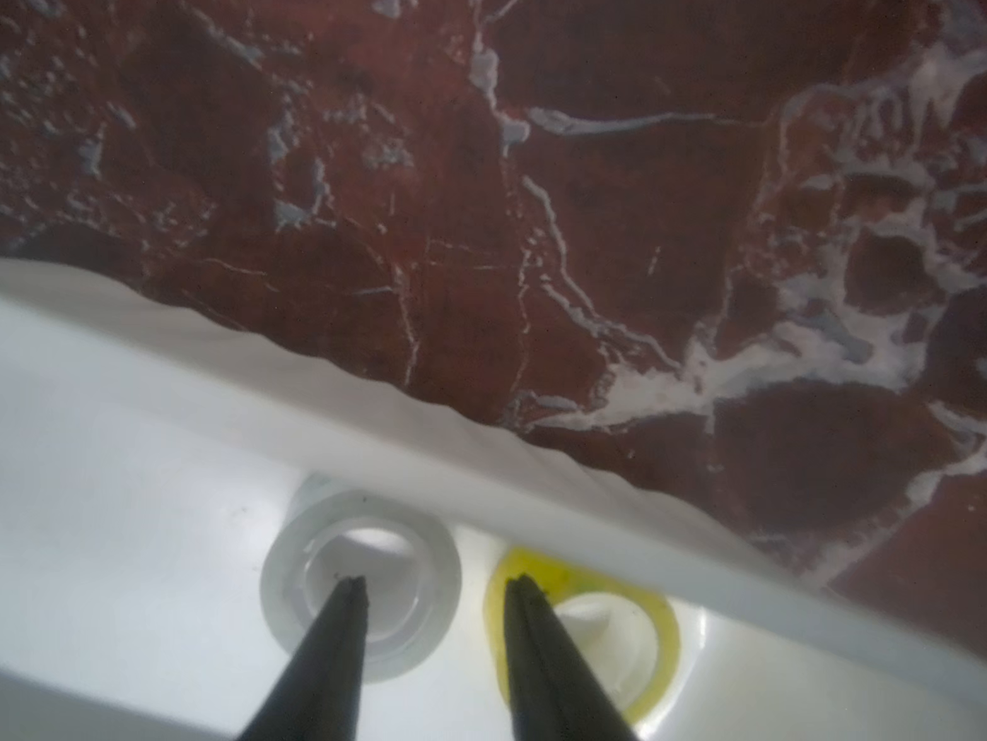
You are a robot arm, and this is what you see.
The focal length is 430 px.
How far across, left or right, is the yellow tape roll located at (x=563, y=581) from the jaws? Approximately 3.2 cm to the right.
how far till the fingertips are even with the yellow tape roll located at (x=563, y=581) Estimated 1.0 cm.
